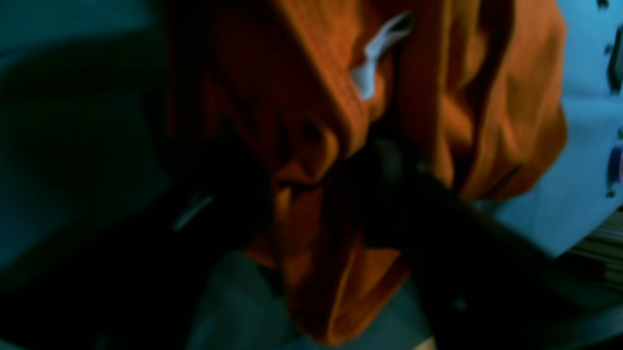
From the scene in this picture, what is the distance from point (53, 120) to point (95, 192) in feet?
0.08

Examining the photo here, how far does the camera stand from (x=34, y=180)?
77 mm

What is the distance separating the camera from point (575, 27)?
0.22 meters

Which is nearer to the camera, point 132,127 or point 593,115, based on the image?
point 132,127

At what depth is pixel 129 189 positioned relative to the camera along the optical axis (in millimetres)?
88

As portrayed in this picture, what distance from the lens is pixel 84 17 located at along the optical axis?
0.258 ft

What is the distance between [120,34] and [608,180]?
1.481ft

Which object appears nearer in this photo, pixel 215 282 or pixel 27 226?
pixel 27 226

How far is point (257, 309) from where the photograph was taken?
11.5 centimetres

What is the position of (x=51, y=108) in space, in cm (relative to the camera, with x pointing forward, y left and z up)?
(7.7, 7.9, 2.1)

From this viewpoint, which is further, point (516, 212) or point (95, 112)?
point (516, 212)

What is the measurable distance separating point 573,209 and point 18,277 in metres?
0.39

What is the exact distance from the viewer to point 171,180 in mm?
94

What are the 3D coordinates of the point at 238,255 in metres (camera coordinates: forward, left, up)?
(0.110, 0.032, -0.032)

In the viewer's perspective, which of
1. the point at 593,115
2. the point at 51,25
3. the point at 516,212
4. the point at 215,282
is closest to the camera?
the point at 51,25

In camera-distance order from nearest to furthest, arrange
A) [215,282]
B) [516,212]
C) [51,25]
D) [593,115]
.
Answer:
[51,25]
[215,282]
[516,212]
[593,115]

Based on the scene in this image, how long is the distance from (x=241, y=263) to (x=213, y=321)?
0.083 ft

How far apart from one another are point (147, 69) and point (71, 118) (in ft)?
0.09

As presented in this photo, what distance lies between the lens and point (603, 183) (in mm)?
290

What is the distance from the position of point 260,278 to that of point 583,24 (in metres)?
0.34

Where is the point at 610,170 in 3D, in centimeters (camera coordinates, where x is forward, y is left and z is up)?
(29.5, -33.4, 0.8)

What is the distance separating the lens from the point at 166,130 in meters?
0.09

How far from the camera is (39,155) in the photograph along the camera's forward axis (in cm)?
7.7
